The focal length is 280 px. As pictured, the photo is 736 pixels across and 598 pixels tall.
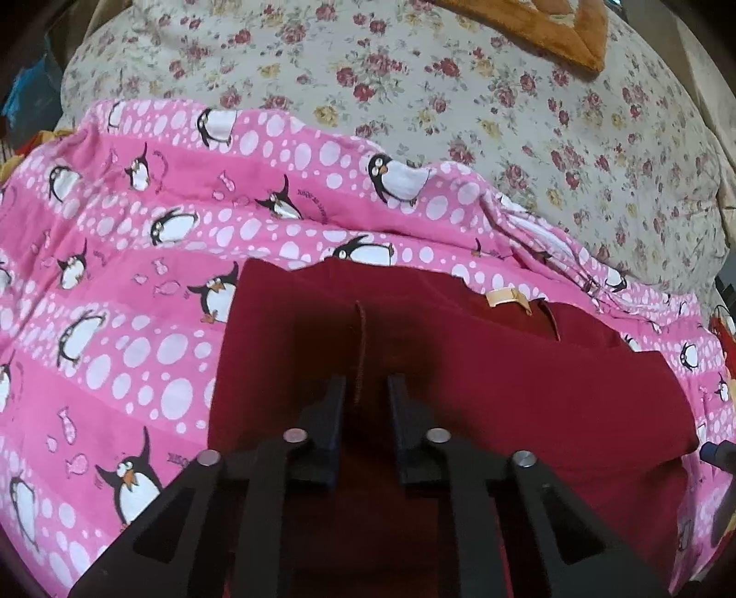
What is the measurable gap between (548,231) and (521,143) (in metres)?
0.106

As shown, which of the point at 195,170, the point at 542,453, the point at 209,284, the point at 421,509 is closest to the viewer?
the point at 421,509

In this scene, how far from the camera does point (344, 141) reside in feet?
0.684

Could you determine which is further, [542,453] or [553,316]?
[553,316]

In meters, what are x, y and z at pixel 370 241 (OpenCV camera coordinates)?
(0.002, -0.057, 0.238)

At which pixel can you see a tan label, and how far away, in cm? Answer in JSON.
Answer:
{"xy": [504, 297], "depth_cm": 22.5}

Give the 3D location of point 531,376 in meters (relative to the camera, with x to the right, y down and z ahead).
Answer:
(0.090, 0.037, 0.134)

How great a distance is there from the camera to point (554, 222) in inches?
9.72

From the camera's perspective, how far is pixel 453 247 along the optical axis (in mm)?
251

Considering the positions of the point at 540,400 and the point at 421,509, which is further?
the point at 540,400

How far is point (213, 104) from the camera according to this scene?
0.711 feet

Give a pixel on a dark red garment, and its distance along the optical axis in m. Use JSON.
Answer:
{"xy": [460, 377], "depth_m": 0.131}

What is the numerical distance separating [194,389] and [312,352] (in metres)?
0.069

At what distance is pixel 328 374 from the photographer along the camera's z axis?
0.401 feet

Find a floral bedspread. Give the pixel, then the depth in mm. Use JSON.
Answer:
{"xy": [460, 92], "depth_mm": 223}

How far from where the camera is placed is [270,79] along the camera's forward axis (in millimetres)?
219

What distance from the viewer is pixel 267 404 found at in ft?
0.355

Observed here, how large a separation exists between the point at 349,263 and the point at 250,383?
106 mm

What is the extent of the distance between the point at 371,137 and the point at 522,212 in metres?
0.163

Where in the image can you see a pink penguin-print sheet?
(115,285)

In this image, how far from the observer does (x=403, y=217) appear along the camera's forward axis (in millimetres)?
237
